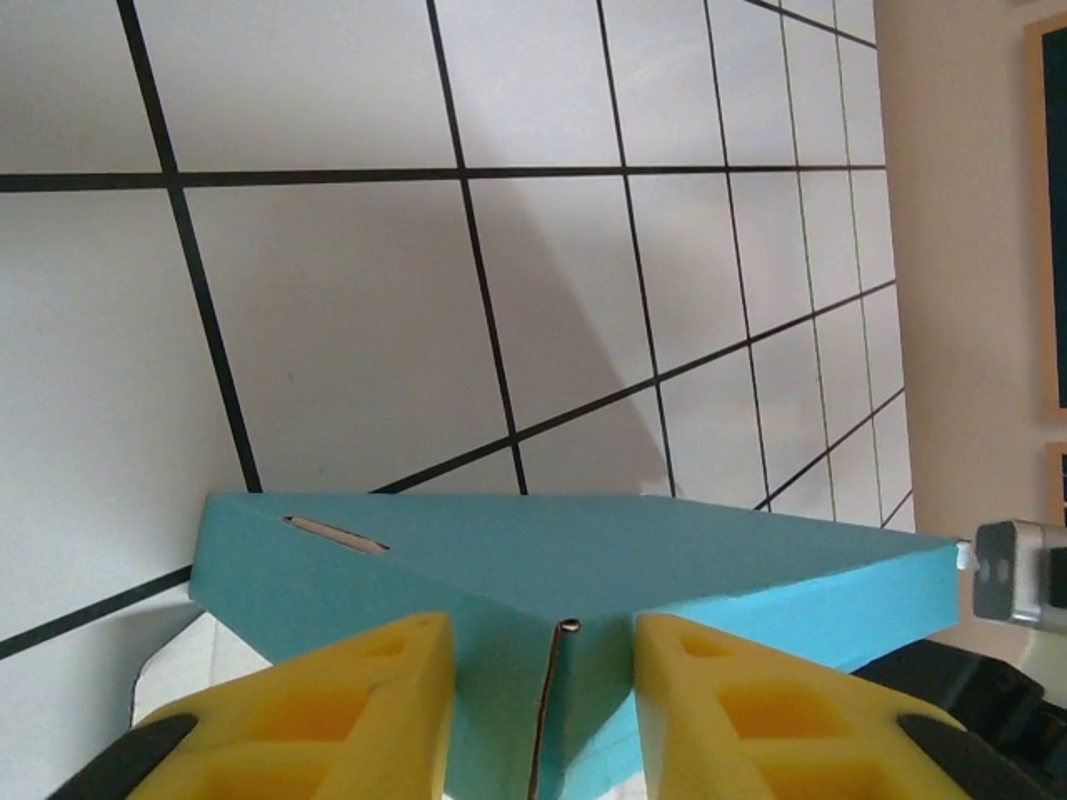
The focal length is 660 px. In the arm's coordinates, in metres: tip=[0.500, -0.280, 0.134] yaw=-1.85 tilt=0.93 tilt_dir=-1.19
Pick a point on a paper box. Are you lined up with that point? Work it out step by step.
Paper box: at (542, 582)
Spot straight below the gripper: (540, 643)
Error right in the image: about 0.009 m
Error up in the image: about 0.007 m
Image right, in the arm's axes = (cos(yaw), sin(yaw)) = (cos(-1.85), sin(-1.85)) = (-0.276, -0.961)
Image up, in the arm's axes = (-sin(yaw), cos(yaw)) = (0.961, -0.276)
Move = error right * image right + error up * image up = 0.009 * (-0.276, -0.961) + 0.007 * (0.961, -0.276) = (0.004, -0.011) m
Target = tip + move = (0.500, -0.280) + (0.004, -0.011) = (0.504, -0.291) m
Distance to move = sqrt(0.004^2 + (-0.011)^2) = 0.012 m
Lined up (within 0.02 m)? 0.012 < 0.02, so yes
